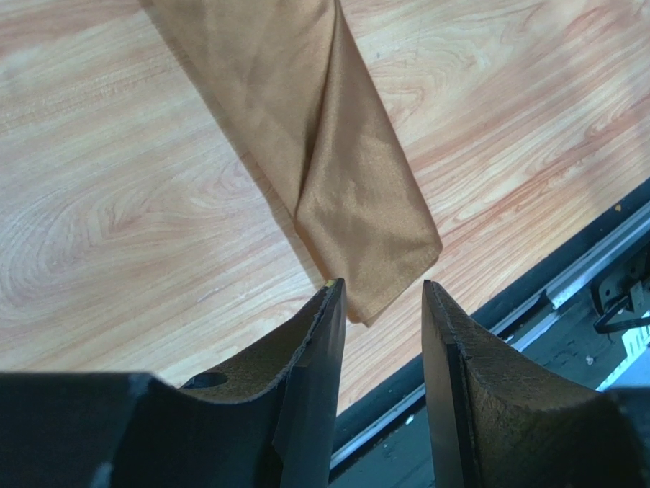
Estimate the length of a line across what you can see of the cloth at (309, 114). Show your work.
Actual size ≈ 8.1 cm
Opposite edges: (247, 149), (371, 80)
Size in pixels = √((371 − 247)² + (149 − 80)²) = 142 px
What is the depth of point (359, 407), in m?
0.32
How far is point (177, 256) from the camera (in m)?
0.25
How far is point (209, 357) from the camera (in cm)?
26.3
